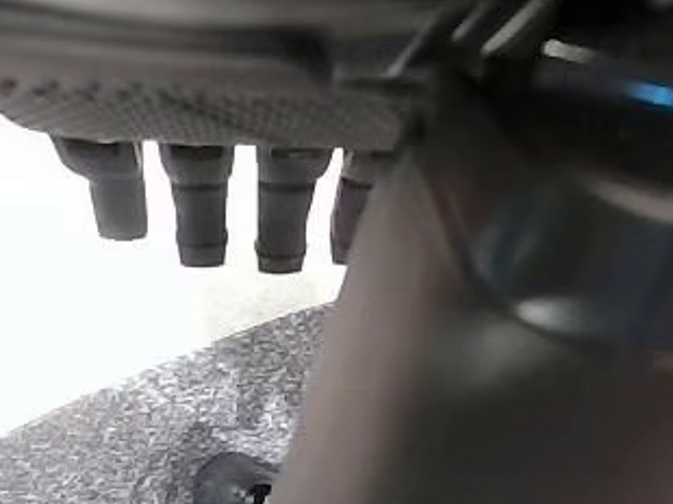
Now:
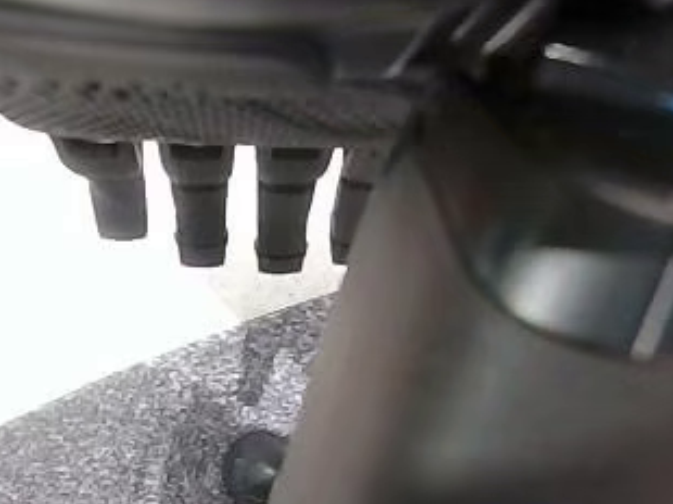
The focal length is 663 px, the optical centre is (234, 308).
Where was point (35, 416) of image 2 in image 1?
[2, 442]
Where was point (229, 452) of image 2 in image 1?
[197, 475]
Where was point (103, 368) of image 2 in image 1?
[71, 392]
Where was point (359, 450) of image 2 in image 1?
moved
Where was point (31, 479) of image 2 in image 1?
out of view
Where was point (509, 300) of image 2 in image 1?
moved
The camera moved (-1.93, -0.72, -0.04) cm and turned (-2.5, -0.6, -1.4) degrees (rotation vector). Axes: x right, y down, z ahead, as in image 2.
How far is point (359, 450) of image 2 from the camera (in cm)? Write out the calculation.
Match in image 1: it moved, so can't triangulate
Depth ~ 11.9 cm
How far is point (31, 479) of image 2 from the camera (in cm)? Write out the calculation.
Match in image 1: out of view, so can't triangulate
Depth ~ 50.5 cm
